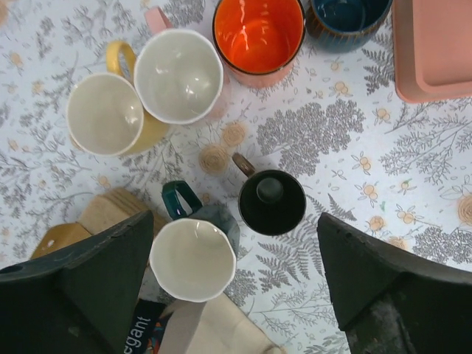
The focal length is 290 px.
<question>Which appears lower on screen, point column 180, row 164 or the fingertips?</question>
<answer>the fingertips</answer>
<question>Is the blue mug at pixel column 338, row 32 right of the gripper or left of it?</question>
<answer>right</answer>
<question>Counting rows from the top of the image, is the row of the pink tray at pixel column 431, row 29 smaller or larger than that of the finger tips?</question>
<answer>smaller</answer>
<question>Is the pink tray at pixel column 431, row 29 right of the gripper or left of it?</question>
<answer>right</answer>
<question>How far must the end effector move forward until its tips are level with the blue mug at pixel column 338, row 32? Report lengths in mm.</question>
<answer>210 millimetres</answer>
